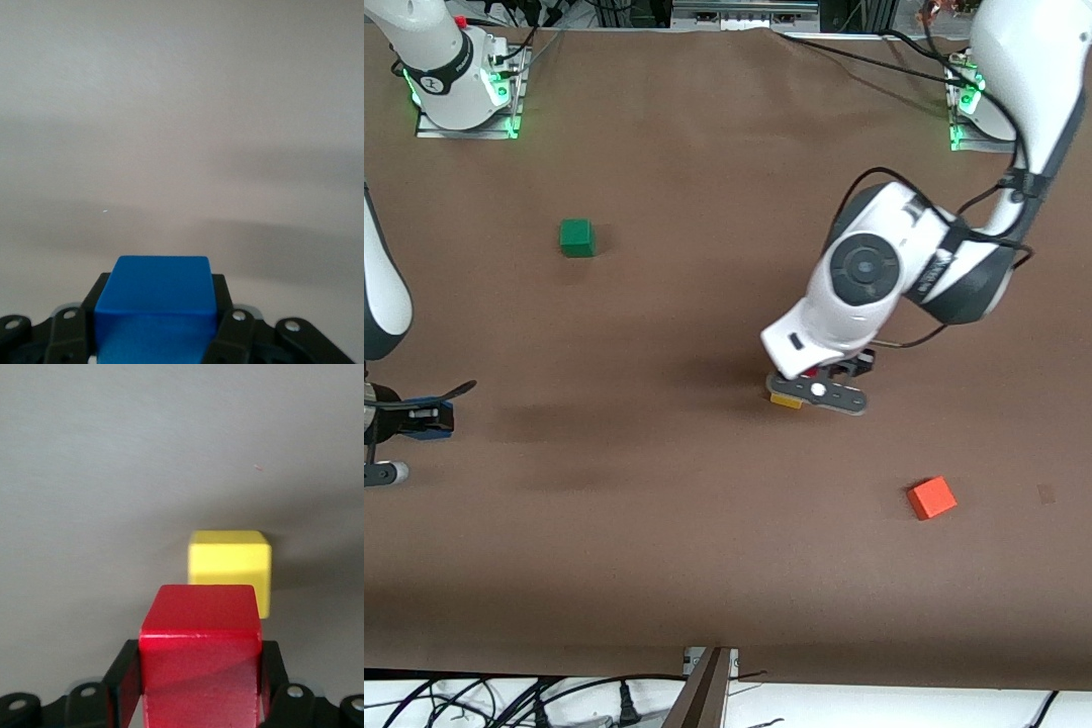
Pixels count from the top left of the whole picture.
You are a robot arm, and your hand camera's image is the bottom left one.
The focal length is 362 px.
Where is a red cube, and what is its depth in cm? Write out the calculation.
Location: (200, 660)
Edge pixels: (140, 659), (260, 659)
Size in the image = 260 − 140 = 120 px
True size ≈ 4.8 cm
Distance from the camera = focal length × true size ÷ size in the image = 362 × 4.8 ÷ 120 = 14.5 cm
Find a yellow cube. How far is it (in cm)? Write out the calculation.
Location: (230, 568)
Edge pixels: (188, 571), (271, 575)
Size in the image = √((271 − 188)² + (575 − 571)²) = 83 px
True size ≈ 5.3 cm
Distance from the camera = focal length × true size ÷ size in the image = 362 × 5.3 ÷ 83 = 23.1 cm
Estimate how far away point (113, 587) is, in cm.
27.2
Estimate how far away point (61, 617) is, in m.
0.274
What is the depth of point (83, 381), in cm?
24.6
